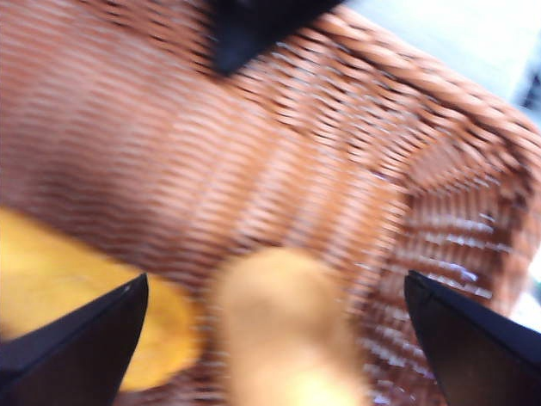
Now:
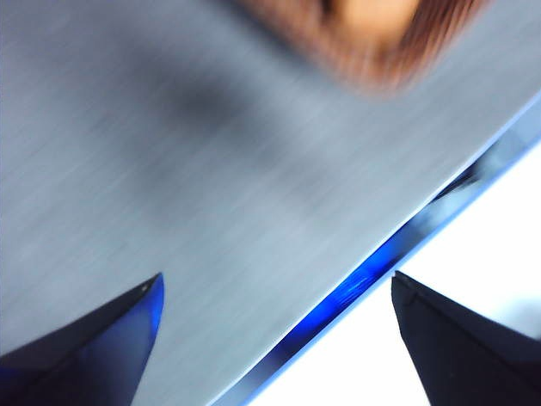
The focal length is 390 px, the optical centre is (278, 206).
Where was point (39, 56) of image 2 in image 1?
out of view
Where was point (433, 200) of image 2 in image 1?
out of view
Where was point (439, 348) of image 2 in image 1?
on the gripper
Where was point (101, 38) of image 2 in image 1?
out of view
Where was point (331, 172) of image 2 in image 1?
out of view
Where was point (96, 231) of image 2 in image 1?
out of view
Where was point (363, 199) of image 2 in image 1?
out of view
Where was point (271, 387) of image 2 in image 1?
out of view
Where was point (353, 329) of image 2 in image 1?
out of view
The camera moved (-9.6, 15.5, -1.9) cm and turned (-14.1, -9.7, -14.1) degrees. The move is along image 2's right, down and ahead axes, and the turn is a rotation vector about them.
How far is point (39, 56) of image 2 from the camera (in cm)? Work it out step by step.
Match in image 1: out of view, so can't triangulate
Estimated depth ≈ 36.5 cm
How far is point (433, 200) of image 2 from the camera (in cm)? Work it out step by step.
Match in image 1: out of view, so can't triangulate
Estimated depth ≈ 35.4 cm
